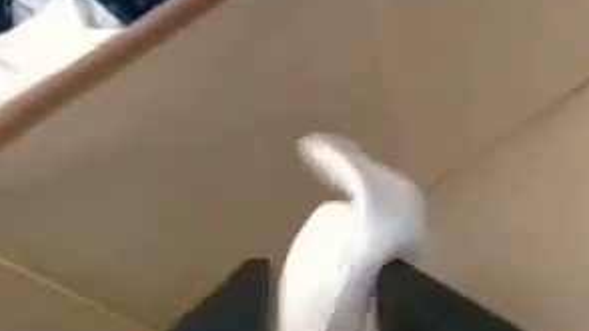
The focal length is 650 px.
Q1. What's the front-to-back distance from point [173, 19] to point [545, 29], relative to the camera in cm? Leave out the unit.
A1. 10.7

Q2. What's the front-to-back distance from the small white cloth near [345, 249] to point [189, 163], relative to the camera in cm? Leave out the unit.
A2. 8.8

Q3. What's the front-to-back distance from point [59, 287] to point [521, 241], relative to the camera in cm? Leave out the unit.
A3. 10.3

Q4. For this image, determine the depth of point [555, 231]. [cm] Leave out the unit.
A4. 30.5

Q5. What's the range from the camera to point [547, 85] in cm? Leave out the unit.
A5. 30.1

